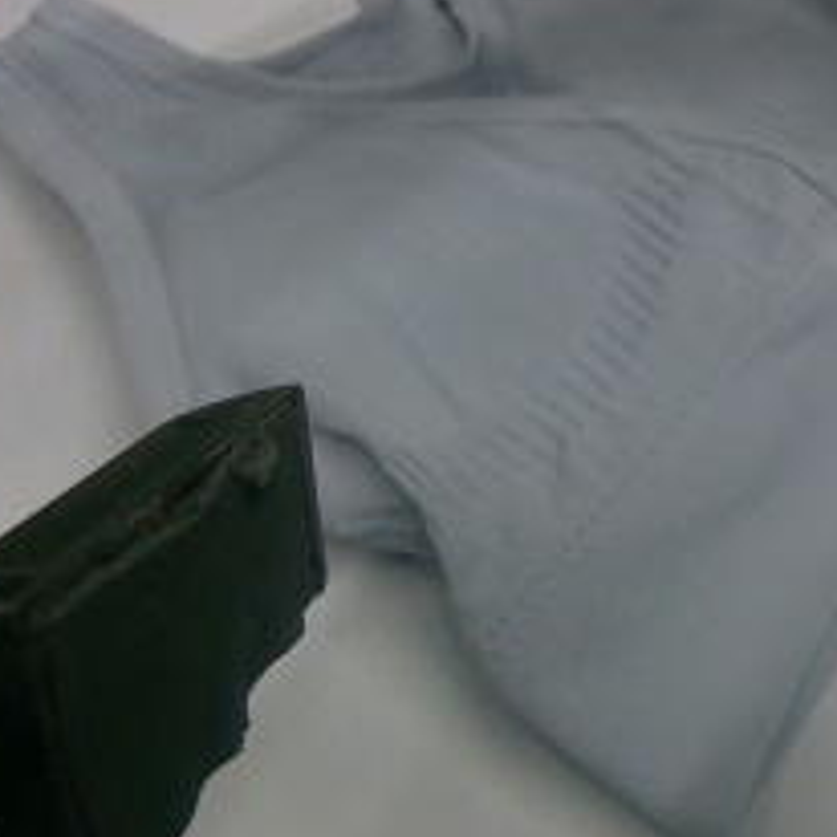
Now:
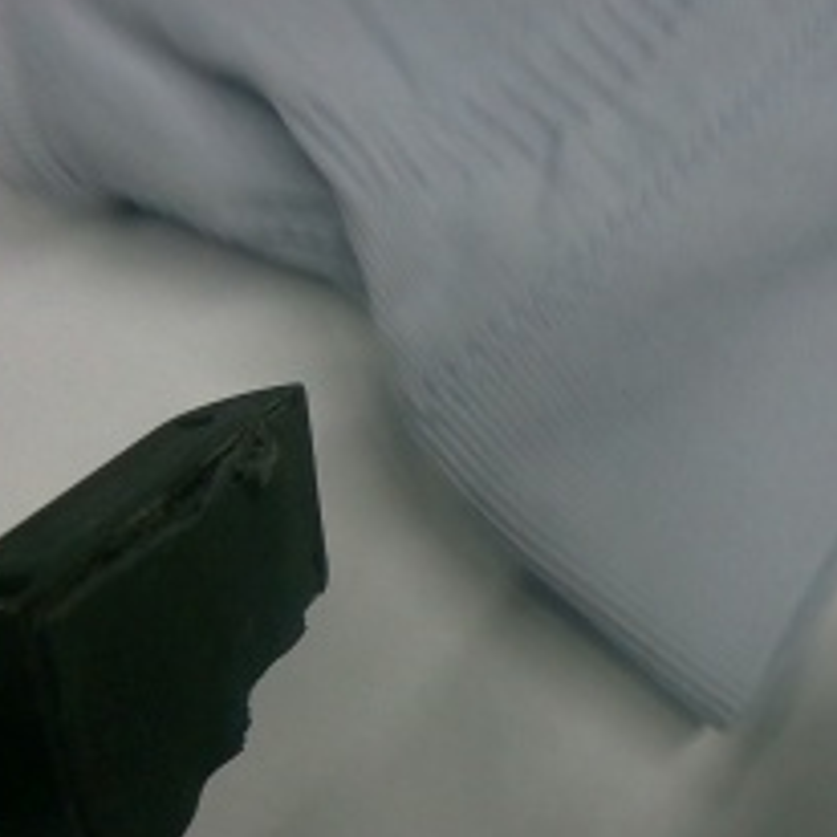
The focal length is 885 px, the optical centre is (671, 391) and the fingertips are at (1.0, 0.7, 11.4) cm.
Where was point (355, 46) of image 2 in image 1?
[422, 399]
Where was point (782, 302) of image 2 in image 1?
[731, 538]
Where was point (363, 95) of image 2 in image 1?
[431, 436]
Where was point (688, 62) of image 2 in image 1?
[649, 374]
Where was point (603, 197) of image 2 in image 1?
[597, 482]
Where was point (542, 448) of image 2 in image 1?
[571, 668]
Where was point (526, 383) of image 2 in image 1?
[556, 625]
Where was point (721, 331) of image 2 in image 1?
[689, 566]
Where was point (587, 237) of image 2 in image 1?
[588, 513]
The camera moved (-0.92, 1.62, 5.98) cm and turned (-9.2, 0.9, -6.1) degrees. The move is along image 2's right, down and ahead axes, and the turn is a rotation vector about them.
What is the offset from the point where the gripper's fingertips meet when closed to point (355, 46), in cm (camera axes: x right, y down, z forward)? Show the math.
In image 1: (422, 399)
Lens distortion: small
With the camera's turn undone = (422, 399) rotated by (9.2, -0.9, 6.1) degrees = (412, 228)
Disparity in y = 228 - 46 = 182 px
Pixels from centre = 228 - 391 = -163 px
Depth = (focal length * move down - pixels from centre * move ahead) / disparity = (885 * 1.62 - (-163) * 5.98) / 182 = (1433.7 - (-974.74)) / 182 = 2408.44 / 182 = 13.2 cm
Right of the camera = (x - centre x) * depth / focal length = (355 - 671) * 13.2 / 885 = -4.7 cm
Down from the camera = (y - centre y) * depth / focal length = (46 - 391) * 13.2 / 885 = -5.1 cm
Offset = (right, down, depth) - fingertips = (-4.7, -5.1, 13.2) - (1.0, 0.7, 11.4) = (-5.7, -5.8, 1.8) cm
Between the fingers? no
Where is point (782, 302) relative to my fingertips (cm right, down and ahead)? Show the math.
In image 1: (731, 538)
Lens distortion: small
With the camera's turn undone = (731, 538) rotated by (9.2, -0.9, 6.1) degrees = (708, 399)
Disparity in y = 399 - 302 = 97 px
Pixels from centre = 399 - 391 = 8 px
Depth = (focal length * move down - pixels from centre * move ahead) / disparity = (885 * 1.62 - 8 * 5.98) / 97 = (1433.7 - 47.84) / 97 = 1385.86 / 97 = 14.3 cm
Right of the camera = (x - centre x) * depth / focal length = (782 - 671) * 14.3 / 885 = 1.8 cm
Down from the camera = (y - centre y) * depth / focal length = (302 - 391) * 14.3 / 885 = -1.4 cm
Offset = (right, down, depth) - fingertips = (1.8, -1.4, 14.3) - (1.0, 0.7, 11.4) = (0.8, -2.1, 2.9) cm
Between the fingers? no
